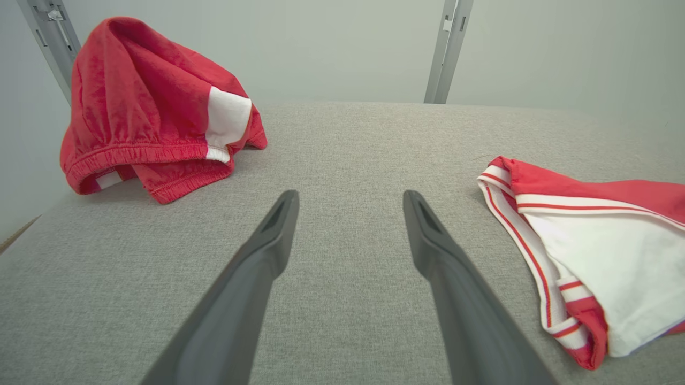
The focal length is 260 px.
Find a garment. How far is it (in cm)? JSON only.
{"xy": [165, 115], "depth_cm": 23.7}
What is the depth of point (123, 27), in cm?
19.0
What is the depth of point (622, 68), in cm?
77.4
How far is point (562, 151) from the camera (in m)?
0.347
